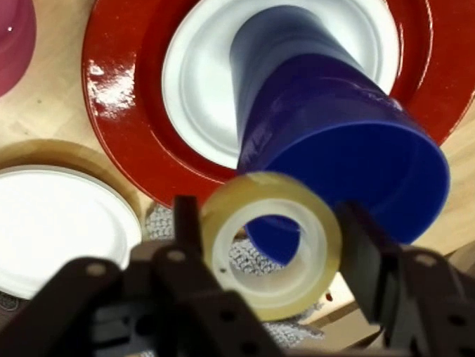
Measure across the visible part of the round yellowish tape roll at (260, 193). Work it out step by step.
Real size ≈ 4.7 cm
Edges: (213, 194), (326, 289)
Size in the image = √((326 − 213)² + (289 − 194)²) = 148 px
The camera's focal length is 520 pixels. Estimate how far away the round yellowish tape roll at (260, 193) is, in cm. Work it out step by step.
Depth = focal length × real size ÷ size in the image = 520 × 4.7 ÷ 148 = 16.5 cm
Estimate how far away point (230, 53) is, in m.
0.331
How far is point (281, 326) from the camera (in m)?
0.482
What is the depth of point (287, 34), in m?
0.294
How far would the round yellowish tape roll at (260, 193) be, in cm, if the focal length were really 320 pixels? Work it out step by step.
Depth = focal length × real size ÷ size in the image = 320 × 4.7 ÷ 148 = 10.2 cm
